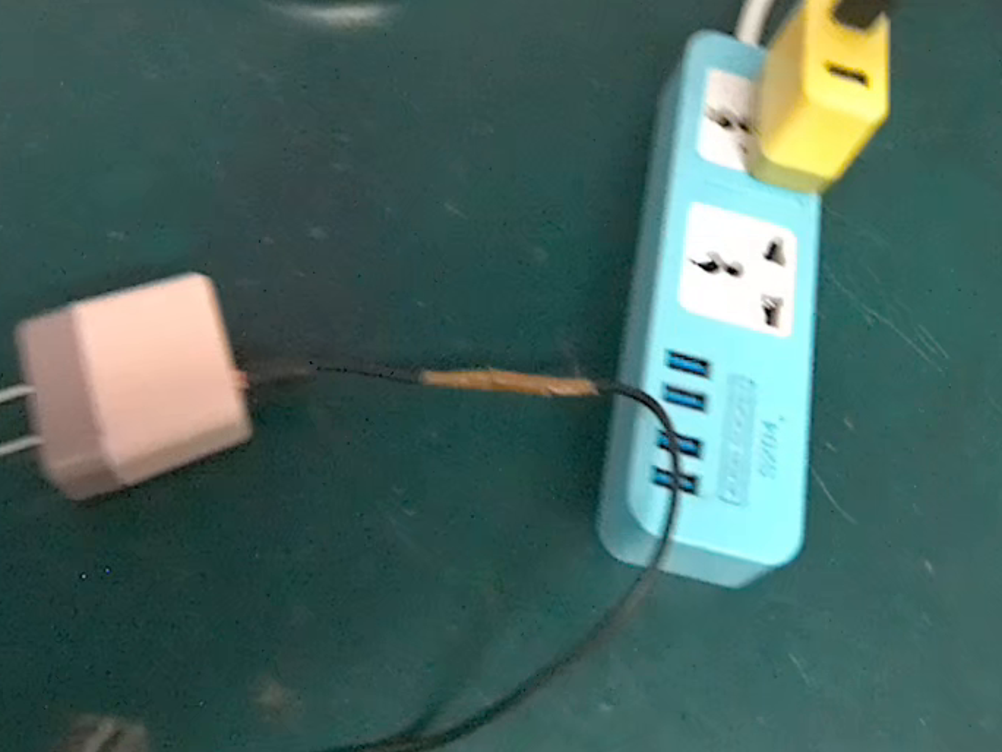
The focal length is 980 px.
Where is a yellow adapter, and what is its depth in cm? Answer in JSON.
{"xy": [830, 62], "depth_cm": 27.2}
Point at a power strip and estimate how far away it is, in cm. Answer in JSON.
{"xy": [721, 281], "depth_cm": 28.4}
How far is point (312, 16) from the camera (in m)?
0.328
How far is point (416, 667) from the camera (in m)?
0.250
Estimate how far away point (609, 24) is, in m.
0.354
